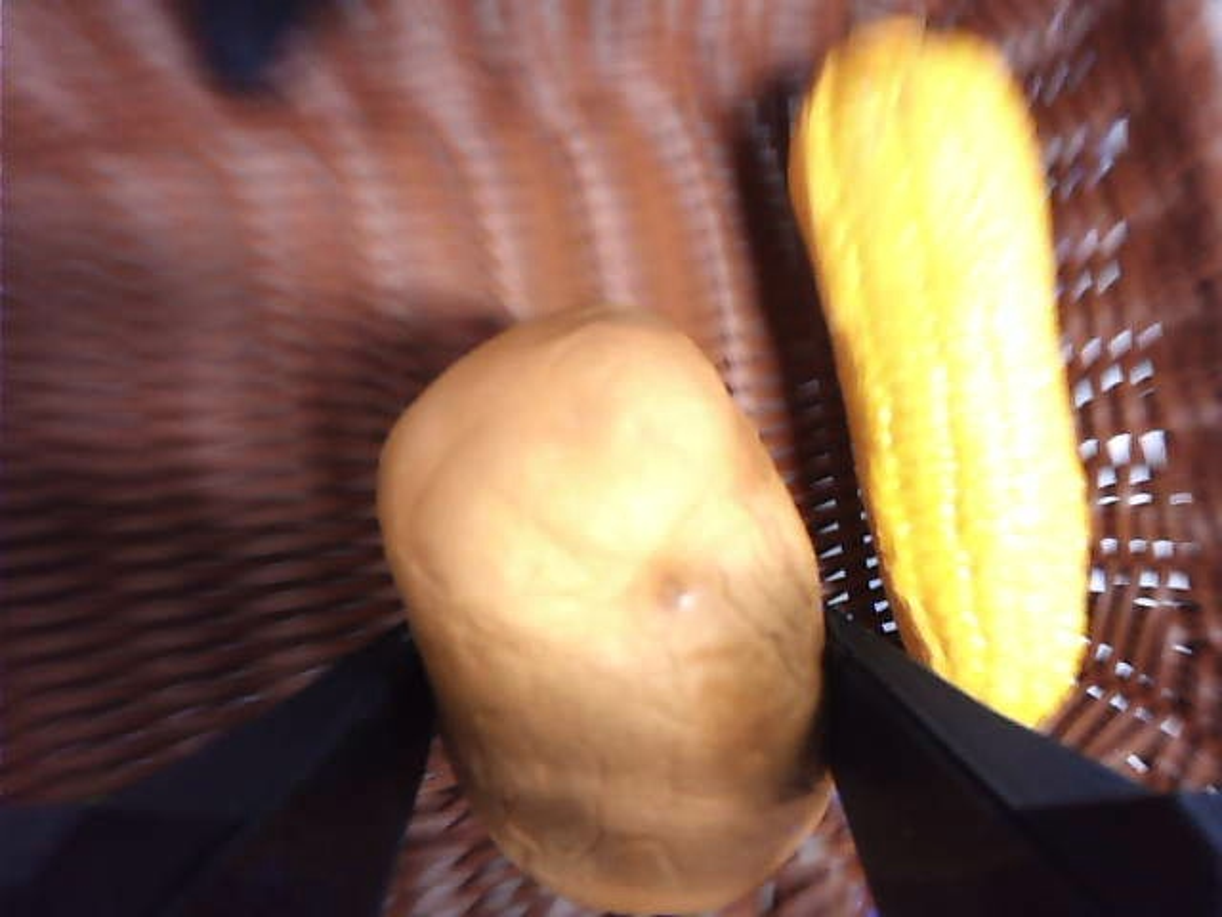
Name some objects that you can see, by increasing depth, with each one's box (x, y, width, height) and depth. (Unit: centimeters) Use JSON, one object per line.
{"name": "yellow corn cob", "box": [790, 19, 298, 707], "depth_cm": 15.9}
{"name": "brown woven basket", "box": [0, 0, 1222, 915], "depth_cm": 17.0}

